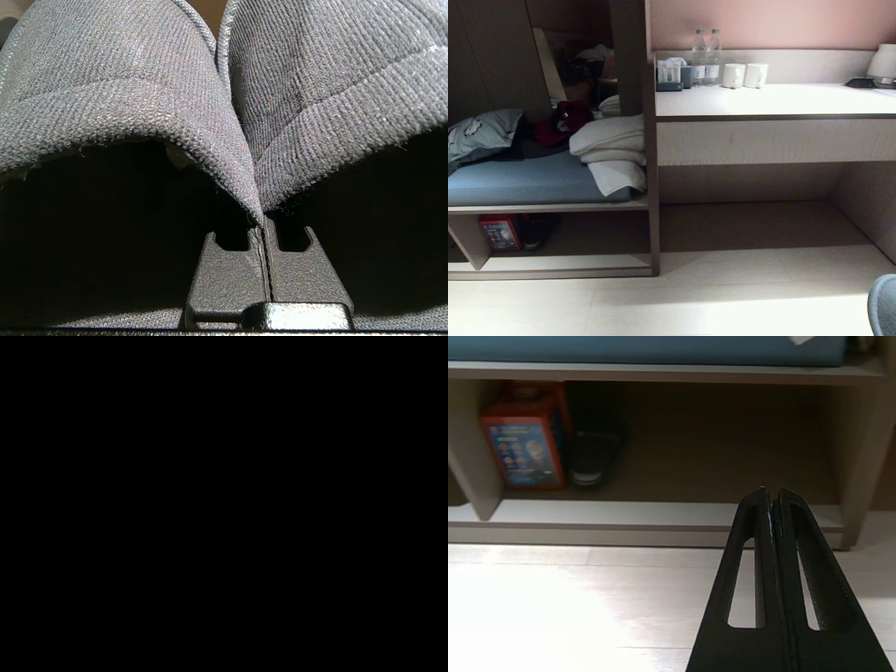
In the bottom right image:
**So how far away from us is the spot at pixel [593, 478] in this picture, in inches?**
about 39.1 in

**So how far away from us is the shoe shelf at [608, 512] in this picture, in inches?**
about 38.6 in

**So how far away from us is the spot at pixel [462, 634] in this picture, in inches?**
about 34.5 in

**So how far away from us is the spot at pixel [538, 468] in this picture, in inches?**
about 39.6 in

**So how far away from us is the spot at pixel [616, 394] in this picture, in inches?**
about 51.8 in

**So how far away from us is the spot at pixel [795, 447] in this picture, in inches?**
about 43.4 in

